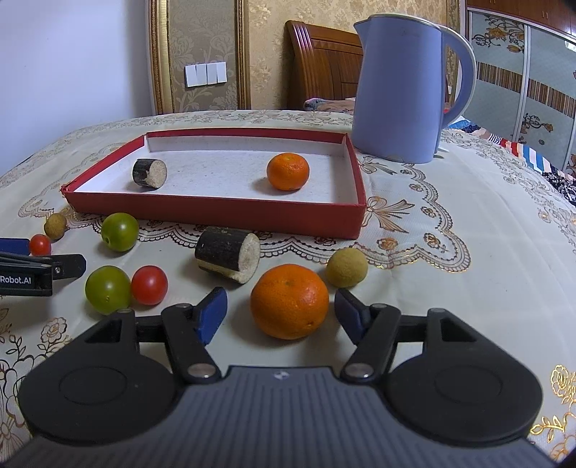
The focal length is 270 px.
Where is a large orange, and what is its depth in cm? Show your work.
Position in the image: (288, 299)
Edges: (250, 301), (328, 301)
Size in pixels = 328 − 250 = 78 px
Real size ≈ 4.2 cm
Depth = focal length × real size ÷ size in pixels = 270 × 4.2 ÷ 78 = 14.5 cm
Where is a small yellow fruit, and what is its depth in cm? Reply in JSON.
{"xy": [346, 269], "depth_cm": 16.9}
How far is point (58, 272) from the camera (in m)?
0.151
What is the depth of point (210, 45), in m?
0.875
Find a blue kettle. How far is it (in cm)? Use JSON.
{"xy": [400, 119], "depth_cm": 34.7}
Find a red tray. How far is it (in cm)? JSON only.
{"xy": [216, 182], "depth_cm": 30.2}
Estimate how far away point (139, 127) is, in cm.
57.4
